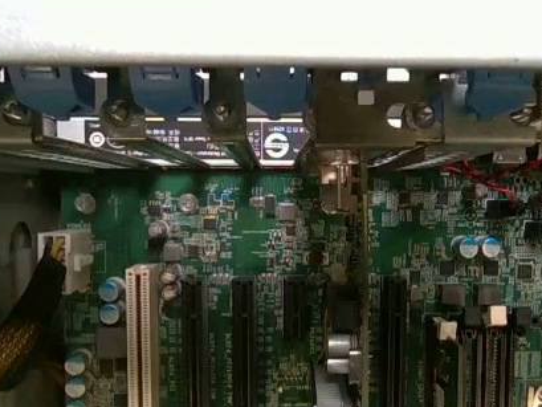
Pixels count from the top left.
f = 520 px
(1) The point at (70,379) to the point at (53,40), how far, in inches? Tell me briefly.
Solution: From the point at (70,379) to the point at (53,40) it is 7.1 inches.
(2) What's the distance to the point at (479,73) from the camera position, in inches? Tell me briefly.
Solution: The z-distance from the camera to the point at (479,73) is 3.6 inches.
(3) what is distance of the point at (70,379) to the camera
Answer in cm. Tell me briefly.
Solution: The camera sees the point at (70,379) at a depth of 21.0 centimetres.
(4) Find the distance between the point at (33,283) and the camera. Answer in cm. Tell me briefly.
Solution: The point at (33,283) appears at a camera distance of 16.2 centimetres.
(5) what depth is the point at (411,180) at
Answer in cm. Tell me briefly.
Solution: Looking through the camera, the point at (411,180) is about 21.4 centimetres away.
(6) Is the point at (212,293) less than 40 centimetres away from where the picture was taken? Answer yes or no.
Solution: Yes.
